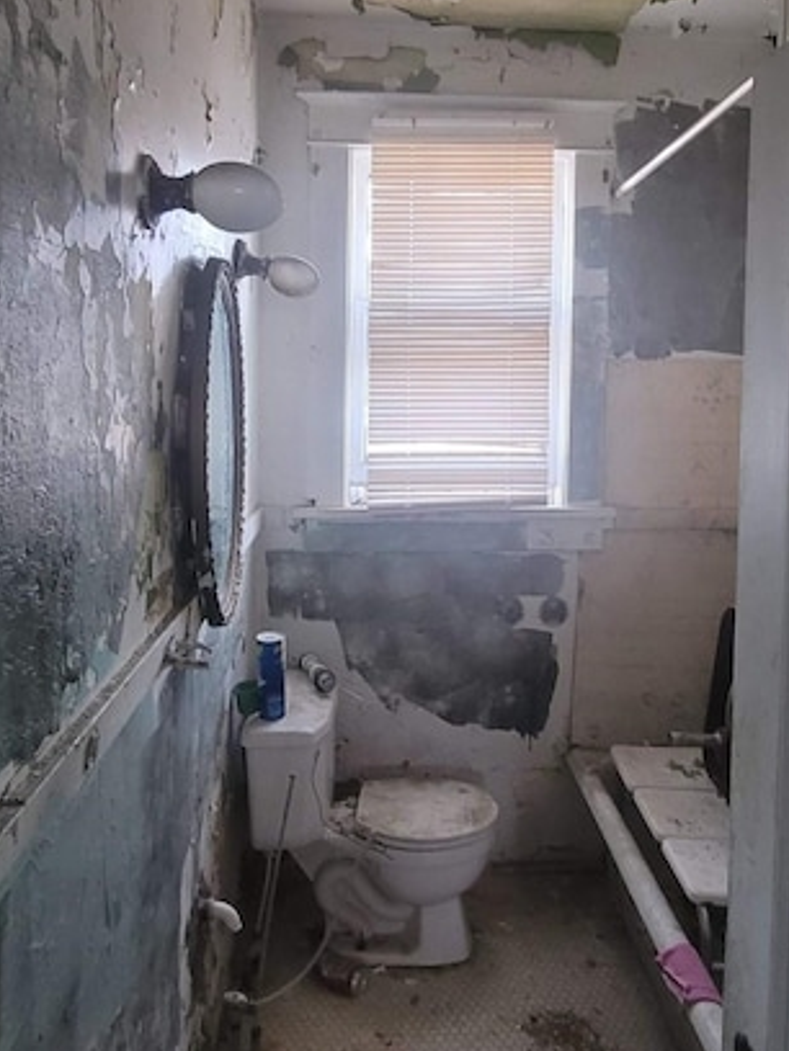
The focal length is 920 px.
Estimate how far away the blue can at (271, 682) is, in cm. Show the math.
Opposite edges: (270, 631), (273, 723)
Physical span ≈ 20.9 cm
Span in pixels = sqrt((273 - 270)^2 + (723 - 631)^2) = 92 px
Distance = focal length * physical span / span in pixels = 920 * 20.9 / 92 = 209.0 cm
